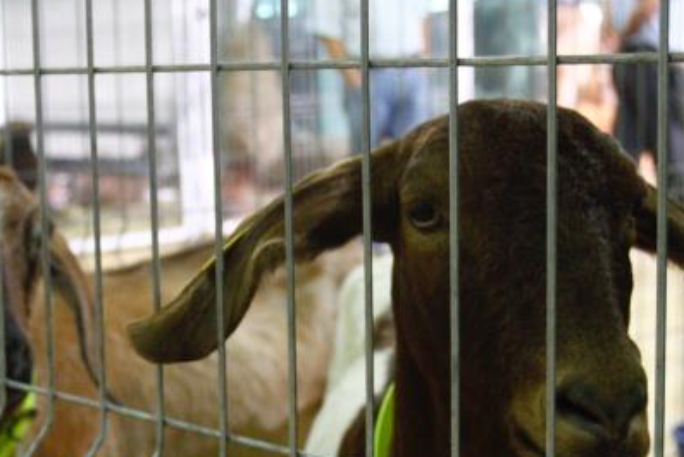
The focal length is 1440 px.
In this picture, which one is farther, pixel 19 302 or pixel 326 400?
pixel 326 400

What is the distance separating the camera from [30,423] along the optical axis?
3034 millimetres

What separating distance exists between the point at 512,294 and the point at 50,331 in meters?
0.65

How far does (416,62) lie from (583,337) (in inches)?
13.7

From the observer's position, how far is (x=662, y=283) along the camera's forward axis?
115 centimetres

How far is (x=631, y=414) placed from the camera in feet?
4.82

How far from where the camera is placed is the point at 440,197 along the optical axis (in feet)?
5.91

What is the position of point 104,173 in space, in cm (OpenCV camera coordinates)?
(-139, -32, 844)

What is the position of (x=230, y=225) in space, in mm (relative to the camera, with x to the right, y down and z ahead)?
(-499, -15, 6424)

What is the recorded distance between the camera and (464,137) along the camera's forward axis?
178cm

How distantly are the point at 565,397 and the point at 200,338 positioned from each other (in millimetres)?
471

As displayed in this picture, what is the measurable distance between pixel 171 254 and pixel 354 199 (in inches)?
93.6

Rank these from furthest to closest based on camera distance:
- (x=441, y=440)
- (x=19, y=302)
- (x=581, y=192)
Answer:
(x=19, y=302) → (x=441, y=440) → (x=581, y=192)

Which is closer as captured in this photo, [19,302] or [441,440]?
[441,440]

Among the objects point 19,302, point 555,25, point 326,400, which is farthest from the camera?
point 326,400

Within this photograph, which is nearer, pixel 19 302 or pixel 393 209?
pixel 393 209

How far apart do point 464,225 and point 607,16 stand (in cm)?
574

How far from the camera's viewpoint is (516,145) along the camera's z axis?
5.70 ft

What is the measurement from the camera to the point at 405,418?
2124 millimetres

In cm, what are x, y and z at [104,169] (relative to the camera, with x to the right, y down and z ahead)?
(-140, -34, 848)

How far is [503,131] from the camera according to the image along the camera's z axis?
5.75 feet

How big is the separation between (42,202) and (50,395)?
26cm

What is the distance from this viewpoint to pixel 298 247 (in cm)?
182
